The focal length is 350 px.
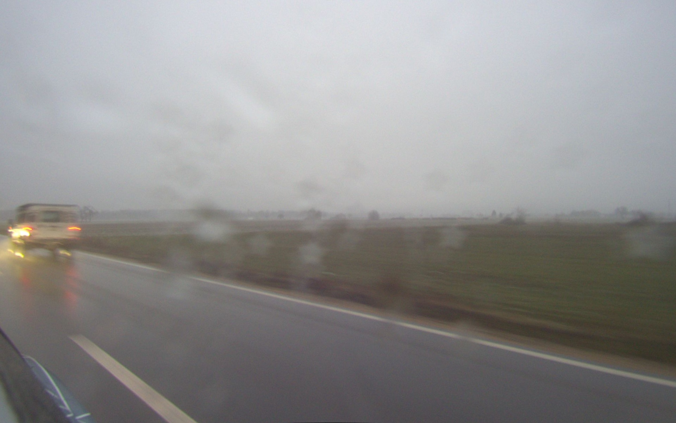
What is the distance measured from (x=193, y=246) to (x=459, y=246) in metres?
24.3

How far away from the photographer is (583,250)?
26442 millimetres

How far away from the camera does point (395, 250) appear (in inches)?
1036

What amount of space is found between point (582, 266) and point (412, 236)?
28.0 metres

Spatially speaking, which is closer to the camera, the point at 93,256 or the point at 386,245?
the point at 93,256

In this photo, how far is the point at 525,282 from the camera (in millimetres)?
13577

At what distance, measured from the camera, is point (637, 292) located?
11.5 m

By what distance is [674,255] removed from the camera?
21.9 m

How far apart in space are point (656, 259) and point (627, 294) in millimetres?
11933

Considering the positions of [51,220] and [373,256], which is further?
[373,256]

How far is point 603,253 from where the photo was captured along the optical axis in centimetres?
2317

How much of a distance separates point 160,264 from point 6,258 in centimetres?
626

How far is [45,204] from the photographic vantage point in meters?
12.6

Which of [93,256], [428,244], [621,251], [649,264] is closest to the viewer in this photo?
[93,256]

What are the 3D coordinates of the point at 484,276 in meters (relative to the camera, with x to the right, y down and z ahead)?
(6.47, 2.72, 14.95)

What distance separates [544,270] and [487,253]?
709 cm

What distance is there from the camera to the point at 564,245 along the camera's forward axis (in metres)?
30.2

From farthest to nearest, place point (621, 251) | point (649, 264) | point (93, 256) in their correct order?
point (621, 251), point (649, 264), point (93, 256)

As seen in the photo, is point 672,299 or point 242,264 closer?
point 672,299

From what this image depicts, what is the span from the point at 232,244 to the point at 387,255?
61.9 feet

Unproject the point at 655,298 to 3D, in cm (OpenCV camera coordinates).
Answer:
(994, 263, 1083)

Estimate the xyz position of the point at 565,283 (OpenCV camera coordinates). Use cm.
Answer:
(867, 267, 1310)

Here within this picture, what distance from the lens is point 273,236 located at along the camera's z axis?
48.0 meters
